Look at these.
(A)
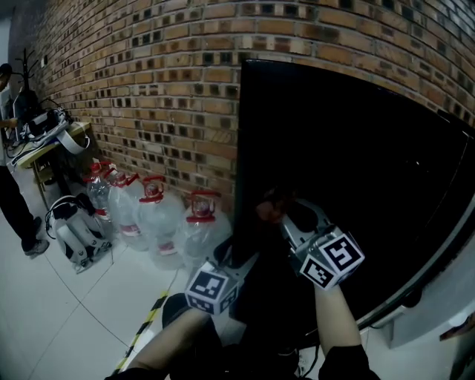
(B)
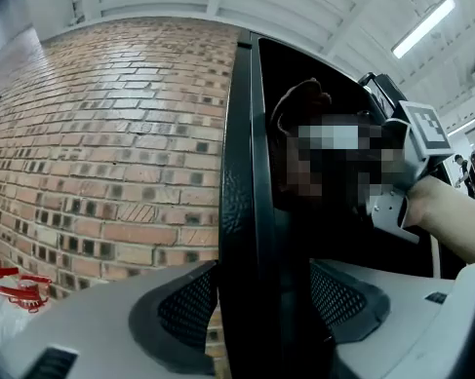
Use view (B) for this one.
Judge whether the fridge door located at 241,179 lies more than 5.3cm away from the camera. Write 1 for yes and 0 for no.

1

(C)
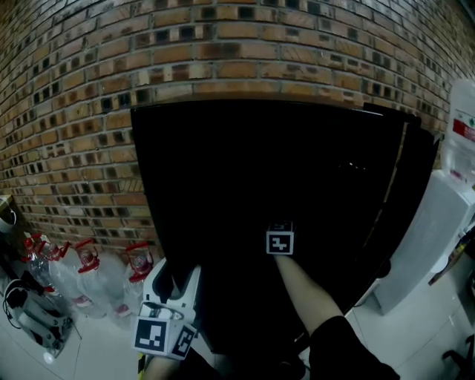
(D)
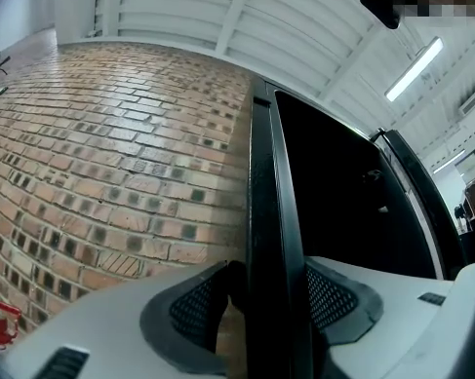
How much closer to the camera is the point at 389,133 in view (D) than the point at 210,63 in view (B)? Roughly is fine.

41cm

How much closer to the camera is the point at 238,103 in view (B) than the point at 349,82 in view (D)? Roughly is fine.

122cm

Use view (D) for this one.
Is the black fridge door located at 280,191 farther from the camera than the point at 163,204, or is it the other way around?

The point at 163,204

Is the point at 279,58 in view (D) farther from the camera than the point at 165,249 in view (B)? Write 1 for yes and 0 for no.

1

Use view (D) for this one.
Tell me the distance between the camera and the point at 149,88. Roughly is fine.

65cm

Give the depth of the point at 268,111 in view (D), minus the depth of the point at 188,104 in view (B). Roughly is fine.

-39cm

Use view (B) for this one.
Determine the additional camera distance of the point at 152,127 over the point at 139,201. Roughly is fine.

7cm

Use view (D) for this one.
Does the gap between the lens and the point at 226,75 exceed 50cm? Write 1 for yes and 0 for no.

1

